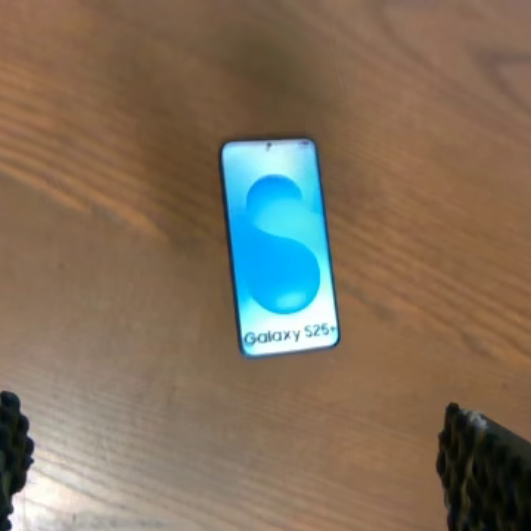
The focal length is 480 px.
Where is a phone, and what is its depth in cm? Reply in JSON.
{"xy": [275, 213], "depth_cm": 35.1}
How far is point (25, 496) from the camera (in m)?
0.30
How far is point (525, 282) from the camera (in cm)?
39.3
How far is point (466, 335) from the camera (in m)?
0.38
